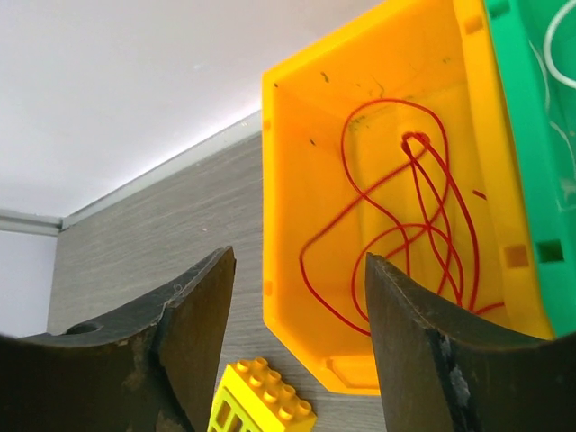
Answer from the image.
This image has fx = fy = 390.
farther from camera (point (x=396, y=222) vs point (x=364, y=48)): point (x=396, y=222)
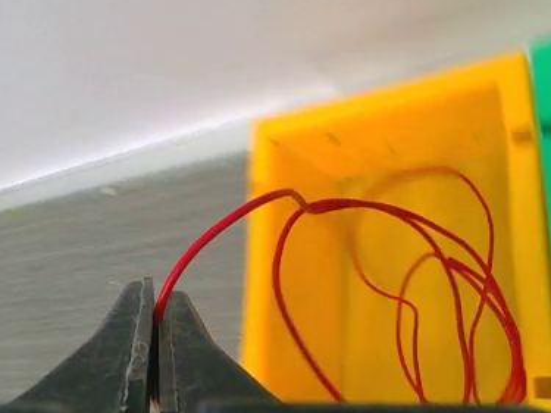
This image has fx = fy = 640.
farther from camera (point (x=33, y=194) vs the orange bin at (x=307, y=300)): point (x=33, y=194)
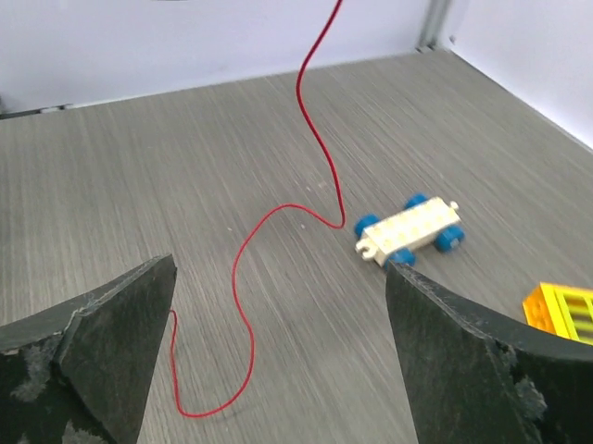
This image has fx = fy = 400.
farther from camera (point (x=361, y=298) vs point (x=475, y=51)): point (x=475, y=51)
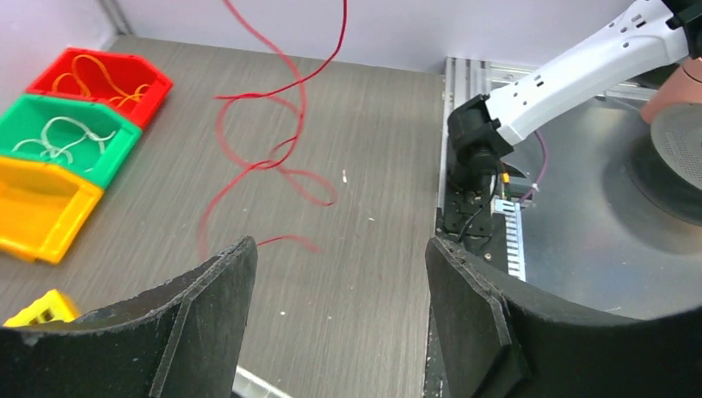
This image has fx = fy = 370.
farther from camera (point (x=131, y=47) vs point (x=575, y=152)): point (x=131, y=47)
